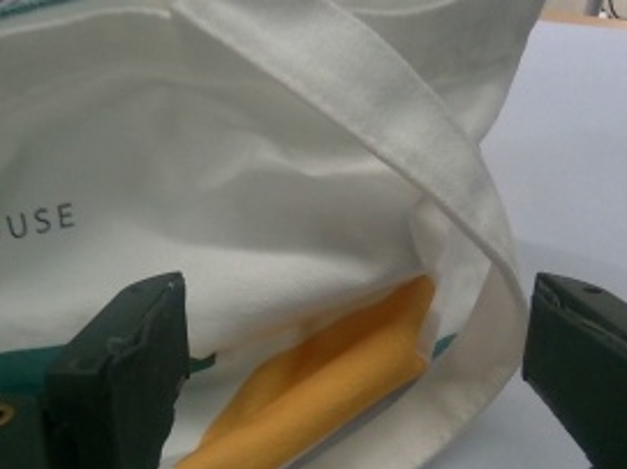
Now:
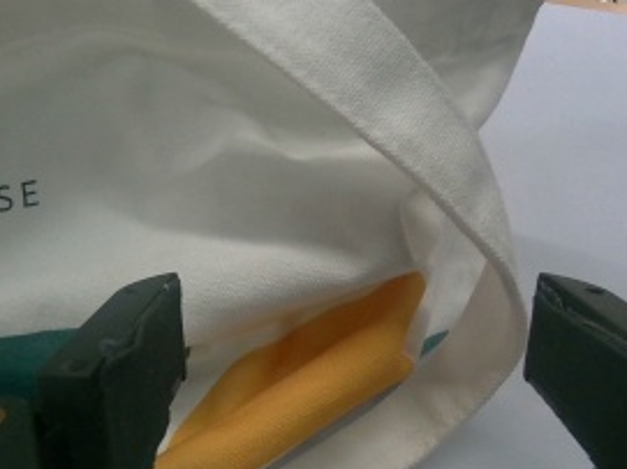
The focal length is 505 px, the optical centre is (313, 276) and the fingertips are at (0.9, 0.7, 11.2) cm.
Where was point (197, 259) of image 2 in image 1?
[223, 270]
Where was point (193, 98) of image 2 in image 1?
[217, 124]
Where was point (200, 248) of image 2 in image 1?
[225, 259]
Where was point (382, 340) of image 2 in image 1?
[396, 341]
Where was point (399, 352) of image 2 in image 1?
[412, 351]
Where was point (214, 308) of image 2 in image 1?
[240, 313]
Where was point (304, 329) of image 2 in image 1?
[323, 333]
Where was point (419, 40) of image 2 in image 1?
[421, 64]
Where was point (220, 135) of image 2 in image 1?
[241, 156]
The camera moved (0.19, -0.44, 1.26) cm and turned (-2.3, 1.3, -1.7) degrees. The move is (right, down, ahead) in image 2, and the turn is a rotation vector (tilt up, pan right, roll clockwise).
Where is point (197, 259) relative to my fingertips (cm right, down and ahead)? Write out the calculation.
In image 1: (223, 270)
Lens distortion: small
With the camera's turn undone = (223, 270) rotated by (2.3, -1.3, 1.7) degrees = (212, 247)
Parallax in x = 212 - 197 = 15 px
Pixels from centre = 212 - 313 = -101 px
Depth = (focal length * move right - pixels from centre * move ahead) / parallax = (505 * 0.19 - (-101) * 1.26) / 15 = (95.95 - (-127.26)) / 15 = 223.21 / 15 = 14.9 cm
Right of the camera = (x - centre x) * depth / focal length = (197 - 313) * 14.9 / 505 = -3.4 cm
Down from the camera = (y - centre y) * depth / focal length = (259 - 276) * 14.9 / 505 = -0.5 cm
Offset = (right, down, depth) - fingertips = (-3.4, -0.5, 14.9) - (0.9, 0.7, 11.2) = (-4.3, -1.2, 3.7) cm
Is that point where the fingertips would close? no
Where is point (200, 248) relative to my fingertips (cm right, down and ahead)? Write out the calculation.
In image 1: (225, 259)
Lens distortion: small
With the camera's turn undone = (225, 259) rotated by (2.3, -1.3, 1.7) degrees = (214, 236)
Parallax in x = 214 - 200 = 14 px
Pixels from centre = 214 - 313 = -99 px
Depth = (focal length * move right - pixels from centre * move ahead) / parallax = (505 * 0.19 - (-99) * 1.26) / 14 = (95.95 - (-124.74)) / 14 = 220.69 / 14 = 15.8 cm
Right of the camera = (x - centre x) * depth / focal length = (200 - 313) * 15.8 / 505 = -3.5 cm
Down from the camera = (y - centre y) * depth / focal length = (248 - 276) * 15.8 / 505 = -0.9 cm
Offset = (right, down, depth) - fingertips = (-3.5, -0.9, 15.8) - (0.9, 0.7, 11.2) = (-4.4, -1.6, 4.6) cm
Is that point where the fingertips would close? no
